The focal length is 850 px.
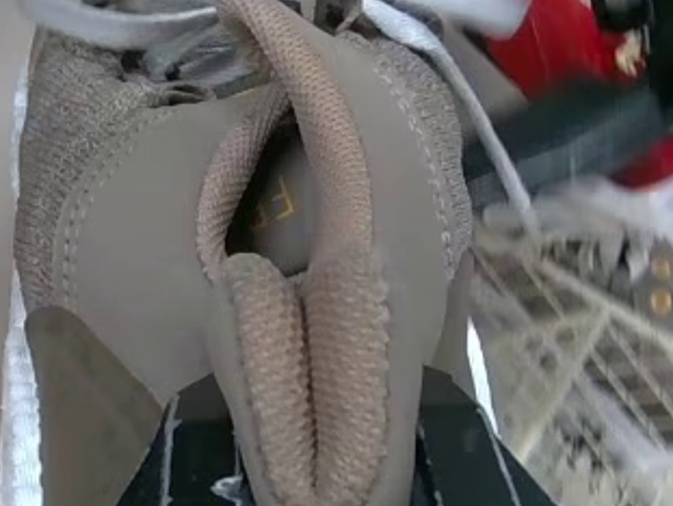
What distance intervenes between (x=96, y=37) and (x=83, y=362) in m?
0.058

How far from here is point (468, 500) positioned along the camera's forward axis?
0.063 meters

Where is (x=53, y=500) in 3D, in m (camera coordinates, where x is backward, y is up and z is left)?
(-0.101, -0.031, 0.036)

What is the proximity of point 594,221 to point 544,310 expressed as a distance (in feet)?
0.248

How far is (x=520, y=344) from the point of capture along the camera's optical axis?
283 millimetres

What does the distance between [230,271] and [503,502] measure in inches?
1.19

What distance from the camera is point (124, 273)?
4.10 inches

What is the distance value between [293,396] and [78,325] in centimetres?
5.1

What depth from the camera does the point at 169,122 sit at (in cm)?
11.7

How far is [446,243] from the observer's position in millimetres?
100

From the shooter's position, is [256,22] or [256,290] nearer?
[256,290]

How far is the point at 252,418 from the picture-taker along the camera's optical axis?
65 mm

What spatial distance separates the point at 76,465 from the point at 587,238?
0.919 feet

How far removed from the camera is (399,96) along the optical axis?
0.109m

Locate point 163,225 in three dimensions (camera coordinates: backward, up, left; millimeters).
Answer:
(-105, 3, 22)

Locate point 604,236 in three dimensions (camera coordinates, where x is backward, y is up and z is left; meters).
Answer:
(-0.348, 0.006, -0.104)

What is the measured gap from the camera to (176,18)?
0.133 metres

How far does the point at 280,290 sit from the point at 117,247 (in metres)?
0.042

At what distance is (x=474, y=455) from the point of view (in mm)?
68
